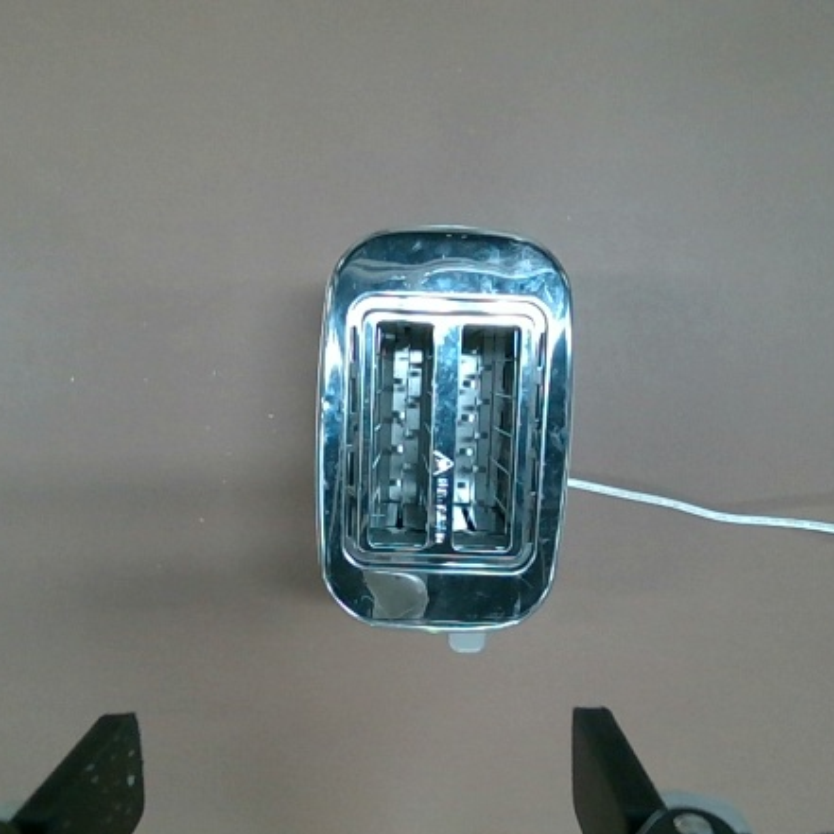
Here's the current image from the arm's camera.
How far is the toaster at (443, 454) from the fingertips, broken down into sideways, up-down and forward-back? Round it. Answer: Right 4 centimetres, up 3 centimetres, forward 28 centimetres
